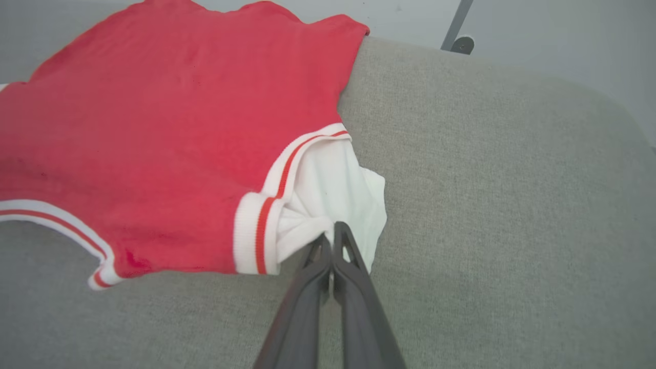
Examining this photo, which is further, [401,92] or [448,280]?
[401,92]

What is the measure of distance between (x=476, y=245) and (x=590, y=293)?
98 millimetres

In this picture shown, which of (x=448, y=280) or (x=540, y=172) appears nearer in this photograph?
(x=448, y=280)

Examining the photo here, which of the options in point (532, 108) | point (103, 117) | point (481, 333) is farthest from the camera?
point (532, 108)

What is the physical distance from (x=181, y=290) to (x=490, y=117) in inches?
12.94

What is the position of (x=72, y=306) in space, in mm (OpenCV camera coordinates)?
(-187, 75, 174)

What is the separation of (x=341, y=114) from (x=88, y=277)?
250 mm

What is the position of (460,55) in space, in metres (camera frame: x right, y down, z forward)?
(0.167, -0.188, 0.316)

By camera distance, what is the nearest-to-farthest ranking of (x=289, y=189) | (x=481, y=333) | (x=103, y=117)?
1. (x=289, y=189)
2. (x=481, y=333)
3. (x=103, y=117)

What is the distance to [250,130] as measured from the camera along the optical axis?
0.728 ft

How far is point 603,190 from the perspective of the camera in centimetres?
23.6

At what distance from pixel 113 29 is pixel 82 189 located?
221 mm

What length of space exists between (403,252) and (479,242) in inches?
2.56

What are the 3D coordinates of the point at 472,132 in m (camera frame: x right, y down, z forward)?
(0.144, -0.071, 0.253)

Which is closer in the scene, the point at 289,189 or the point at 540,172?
the point at 289,189

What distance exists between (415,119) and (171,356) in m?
0.284

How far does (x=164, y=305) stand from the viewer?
177 mm

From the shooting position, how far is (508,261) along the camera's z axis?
0.199 m

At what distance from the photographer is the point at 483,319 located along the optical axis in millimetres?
182

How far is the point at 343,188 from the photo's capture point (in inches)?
6.12

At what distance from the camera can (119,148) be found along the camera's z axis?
0.672 feet

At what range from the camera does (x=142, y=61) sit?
26.0cm

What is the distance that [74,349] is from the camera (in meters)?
0.166
